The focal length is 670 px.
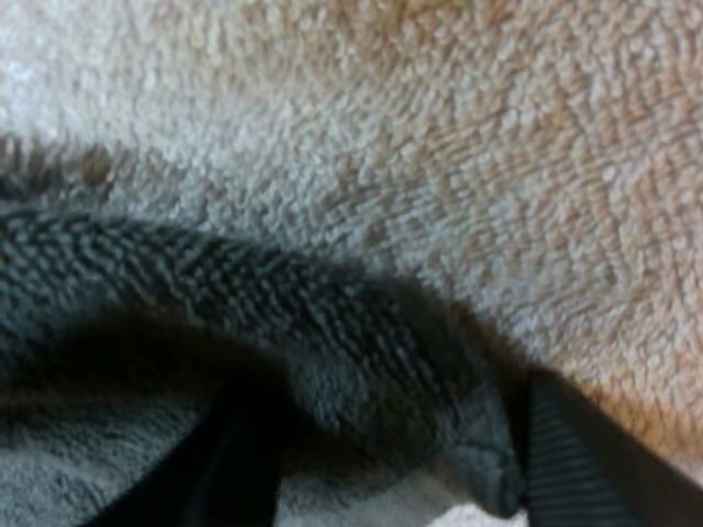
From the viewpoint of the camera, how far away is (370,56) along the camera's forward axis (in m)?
0.098

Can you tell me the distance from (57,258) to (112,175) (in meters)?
0.016

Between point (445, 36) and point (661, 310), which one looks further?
point (661, 310)

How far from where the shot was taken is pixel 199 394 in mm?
114

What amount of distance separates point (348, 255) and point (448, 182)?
21 mm

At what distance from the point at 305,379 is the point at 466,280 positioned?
0.032 metres

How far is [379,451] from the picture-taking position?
4.53 inches

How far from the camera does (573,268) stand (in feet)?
0.371

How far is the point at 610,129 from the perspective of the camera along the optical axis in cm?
10.2

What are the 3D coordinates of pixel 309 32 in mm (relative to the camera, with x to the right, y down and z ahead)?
(-7, -35, 96)

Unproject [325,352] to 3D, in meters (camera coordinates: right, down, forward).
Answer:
(-0.006, 0.013, 0.110)

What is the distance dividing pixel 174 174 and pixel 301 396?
4.2 cm

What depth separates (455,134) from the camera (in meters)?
0.103

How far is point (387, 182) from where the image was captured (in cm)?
10.7

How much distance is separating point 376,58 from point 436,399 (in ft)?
0.181

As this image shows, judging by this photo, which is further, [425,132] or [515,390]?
[515,390]

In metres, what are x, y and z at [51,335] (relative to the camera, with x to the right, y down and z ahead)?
(-0.048, 0.010, 0.105)

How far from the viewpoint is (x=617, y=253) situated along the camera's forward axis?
4.39 inches

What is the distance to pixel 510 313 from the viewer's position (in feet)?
0.385

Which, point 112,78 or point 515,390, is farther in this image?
point 515,390
